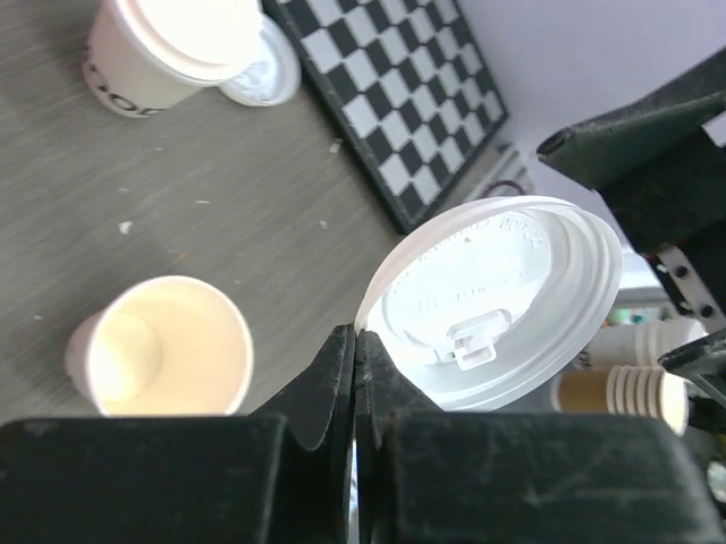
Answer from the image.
> distance camera the surface at (446, 187)
59.3 centimeters
> Tell me the distance between the camera and the surface at (224, 171).
41.2 centimeters
> Of the surface at (230, 380) and the surface at (483, 159), which sits deeper in the scene?
the surface at (483, 159)
> From the camera's point of view, is the surface at (85, 376) more than 10 centimeters away?
yes
> Measure the surface at (194, 184) to the surface at (230, 380), straight line.
18.1 centimeters
> At what distance from the camera does the surface at (194, 184) appear?
39.2 centimeters
> The surface at (483, 159) is how far from the surface at (247, 112)?
38.1 centimeters
> what is distance of the surface at (247, 112) to the camera
43.4 centimeters
